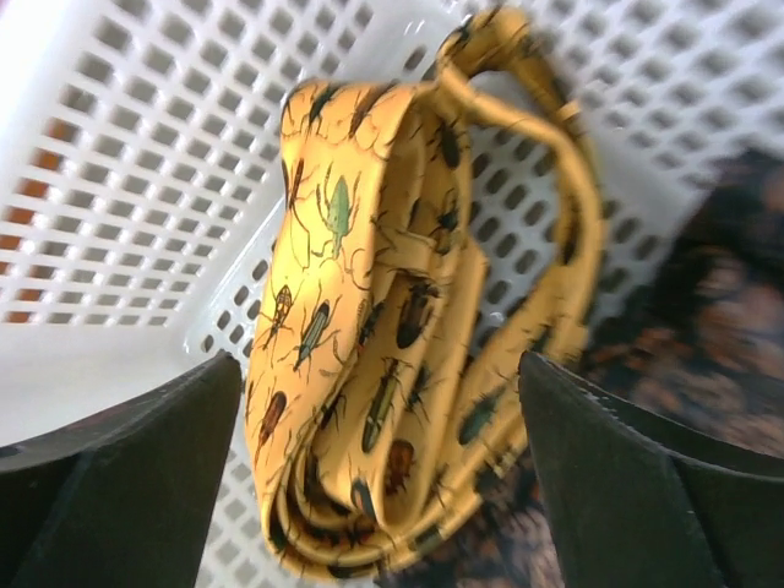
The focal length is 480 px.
From the fingertips, the distance to the fabric at (380,441) comes to 1 inch.
